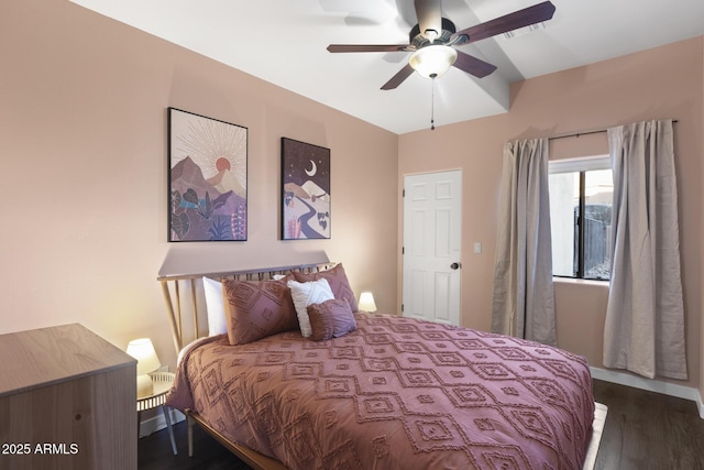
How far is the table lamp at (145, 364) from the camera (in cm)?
211.1
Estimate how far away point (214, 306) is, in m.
2.369
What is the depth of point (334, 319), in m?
2.348
